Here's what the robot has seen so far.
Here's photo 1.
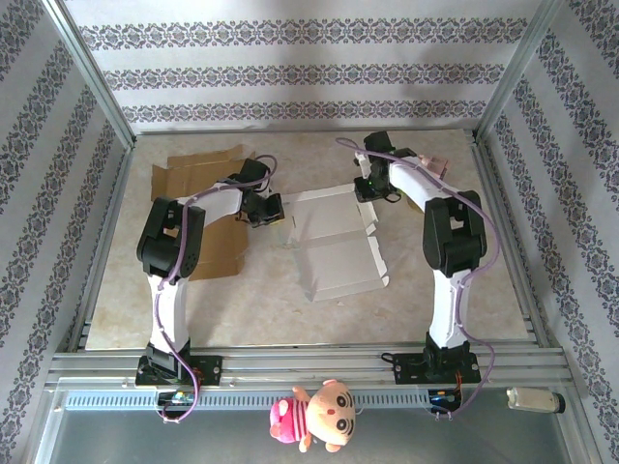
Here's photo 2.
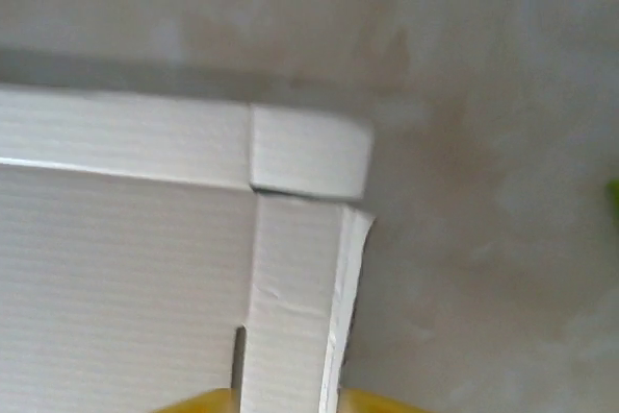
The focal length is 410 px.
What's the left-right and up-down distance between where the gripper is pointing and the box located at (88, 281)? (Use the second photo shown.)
7.1 centimetres to the left, then 0.1 centimetres up
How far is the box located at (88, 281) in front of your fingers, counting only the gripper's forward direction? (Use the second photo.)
about 5.8 centimetres
